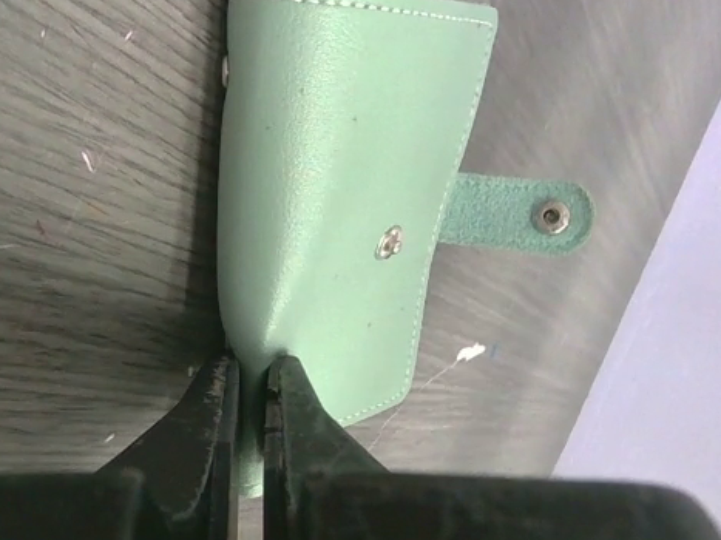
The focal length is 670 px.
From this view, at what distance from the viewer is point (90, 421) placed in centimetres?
12.5

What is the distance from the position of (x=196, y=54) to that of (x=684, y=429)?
0.51 meters

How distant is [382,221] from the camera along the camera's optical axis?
0.15 meters

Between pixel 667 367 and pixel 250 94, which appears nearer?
pixel 250 94

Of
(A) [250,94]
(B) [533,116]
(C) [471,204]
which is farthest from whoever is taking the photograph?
(B) [533,116]

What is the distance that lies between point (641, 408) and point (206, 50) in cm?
50.5

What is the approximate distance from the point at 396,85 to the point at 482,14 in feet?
0.09

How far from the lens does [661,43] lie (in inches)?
13.96

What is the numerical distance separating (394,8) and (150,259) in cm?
6.6

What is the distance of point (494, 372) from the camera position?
12.55 inches

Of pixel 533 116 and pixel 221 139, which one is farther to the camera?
pixel 533 116

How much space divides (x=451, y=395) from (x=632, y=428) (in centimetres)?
31.4

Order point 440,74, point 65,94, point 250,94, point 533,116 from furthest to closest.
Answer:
1. point 533,116
2. point 440,74
3. point 250,94
4. point 65,94

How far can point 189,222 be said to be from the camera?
0.430 feet

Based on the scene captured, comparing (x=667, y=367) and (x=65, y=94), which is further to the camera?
(x=667, y=367)

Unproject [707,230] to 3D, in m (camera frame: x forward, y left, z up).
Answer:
(0.547, -0.258, 0.029)

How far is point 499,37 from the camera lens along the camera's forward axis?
0.21 meters

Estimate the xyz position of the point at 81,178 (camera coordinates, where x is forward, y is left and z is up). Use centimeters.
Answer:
(10.7, 4.7, 1.6)

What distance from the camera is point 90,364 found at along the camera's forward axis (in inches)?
4.76

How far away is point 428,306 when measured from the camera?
0.777 feet

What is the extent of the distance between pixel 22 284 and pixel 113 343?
0.03m

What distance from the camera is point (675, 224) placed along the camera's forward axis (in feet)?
1.81

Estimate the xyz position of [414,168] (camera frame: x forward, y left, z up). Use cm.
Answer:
(15.2, -1.1, 2.2)
